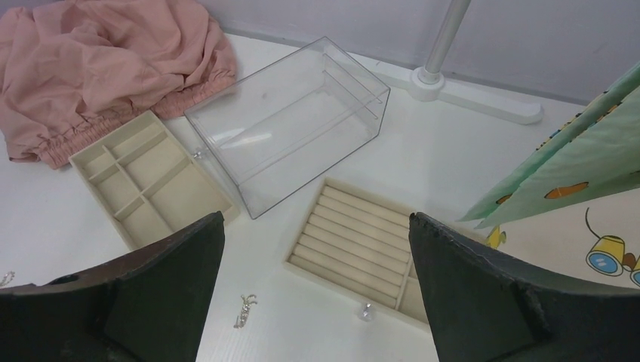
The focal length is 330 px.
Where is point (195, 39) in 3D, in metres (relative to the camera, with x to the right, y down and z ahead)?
(-0.209, -0.242, 0.549)

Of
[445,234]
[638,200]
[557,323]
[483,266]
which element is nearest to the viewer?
[557,323]

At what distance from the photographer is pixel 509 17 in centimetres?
48.1

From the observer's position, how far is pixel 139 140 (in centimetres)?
50.5

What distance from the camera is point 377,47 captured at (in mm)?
602

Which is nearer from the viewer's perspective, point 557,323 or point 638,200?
point 557,323

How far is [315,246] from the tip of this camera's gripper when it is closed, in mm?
274

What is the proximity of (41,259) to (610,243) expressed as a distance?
22.83 inches

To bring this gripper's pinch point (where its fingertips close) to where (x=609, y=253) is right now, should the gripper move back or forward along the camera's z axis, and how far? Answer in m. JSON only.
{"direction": "forward", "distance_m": 0.036}

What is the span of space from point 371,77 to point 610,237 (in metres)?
0.32

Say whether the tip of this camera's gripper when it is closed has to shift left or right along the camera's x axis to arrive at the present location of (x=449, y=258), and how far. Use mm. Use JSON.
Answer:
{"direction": "right", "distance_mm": 43}

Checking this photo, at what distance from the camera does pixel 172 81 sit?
482mm

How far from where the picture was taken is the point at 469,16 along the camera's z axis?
1.636 ft

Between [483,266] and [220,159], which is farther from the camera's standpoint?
[220,159]

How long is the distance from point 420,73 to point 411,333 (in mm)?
396

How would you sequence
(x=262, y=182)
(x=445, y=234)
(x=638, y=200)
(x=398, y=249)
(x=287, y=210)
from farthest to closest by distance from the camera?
(x=287, y=210) > (x=398, y=249) > (x=262, y=182) > (x=638, y=200) > (x=445, y=234)

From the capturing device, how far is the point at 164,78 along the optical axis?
0.47 metres

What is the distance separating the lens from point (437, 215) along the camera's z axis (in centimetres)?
44.9

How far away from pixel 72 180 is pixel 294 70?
36.6cm

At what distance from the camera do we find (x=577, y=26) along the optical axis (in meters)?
0.47

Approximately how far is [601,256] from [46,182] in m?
0.63

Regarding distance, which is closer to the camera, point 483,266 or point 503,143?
point 483,266

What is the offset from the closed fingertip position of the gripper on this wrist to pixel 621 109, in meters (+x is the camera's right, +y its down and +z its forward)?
(0.162, -0.055, 0.022)

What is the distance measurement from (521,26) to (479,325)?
1.814ft

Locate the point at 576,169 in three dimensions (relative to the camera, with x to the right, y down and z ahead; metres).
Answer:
(0.171, -0.009, 0.213)

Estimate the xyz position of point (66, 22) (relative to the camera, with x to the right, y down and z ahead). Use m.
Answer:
(-0.415, -0.264, 0.533)

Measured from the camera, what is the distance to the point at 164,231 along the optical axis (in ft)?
1.42
